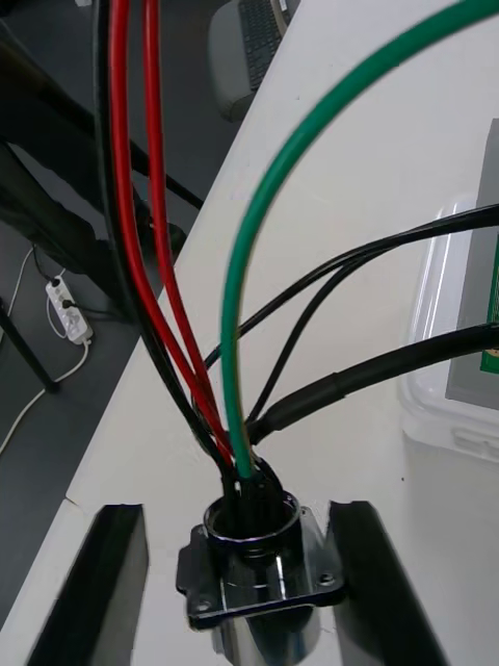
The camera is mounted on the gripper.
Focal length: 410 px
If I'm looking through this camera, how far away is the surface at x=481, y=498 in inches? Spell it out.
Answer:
Eleven inches.
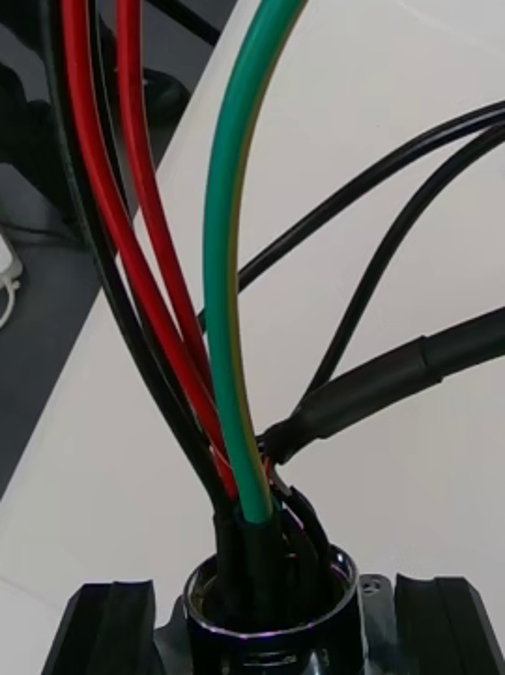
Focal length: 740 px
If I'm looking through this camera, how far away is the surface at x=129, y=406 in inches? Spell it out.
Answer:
Fifteen inches.
